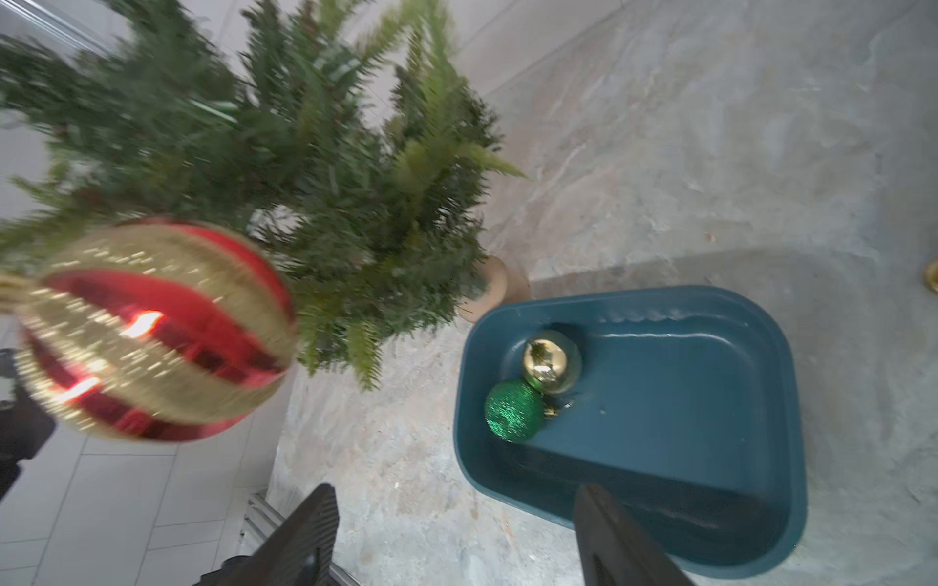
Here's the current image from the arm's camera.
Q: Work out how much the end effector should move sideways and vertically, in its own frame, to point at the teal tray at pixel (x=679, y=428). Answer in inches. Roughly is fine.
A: The sideways and vertical offset from the gripper's axis to the teal tray at pixel (x=679, y=428) is 7 in to the right and 4 in down.
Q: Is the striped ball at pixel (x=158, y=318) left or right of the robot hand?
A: Left!
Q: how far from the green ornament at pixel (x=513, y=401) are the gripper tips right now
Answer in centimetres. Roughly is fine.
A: 22 cm in a straight line.
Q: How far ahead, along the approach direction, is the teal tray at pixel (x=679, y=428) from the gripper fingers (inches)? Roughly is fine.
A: Roughly 5 in.
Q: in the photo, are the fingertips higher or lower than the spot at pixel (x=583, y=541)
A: The fingertips are higher in the photo.
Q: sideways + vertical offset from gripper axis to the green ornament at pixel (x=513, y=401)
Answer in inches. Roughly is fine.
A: Go 2 in to the right and 5 in down.
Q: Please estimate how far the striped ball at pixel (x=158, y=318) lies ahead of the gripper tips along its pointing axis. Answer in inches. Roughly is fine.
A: The striped ball at pixel (x=158, y=318): 1 in.
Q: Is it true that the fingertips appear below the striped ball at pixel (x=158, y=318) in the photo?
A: Yes.
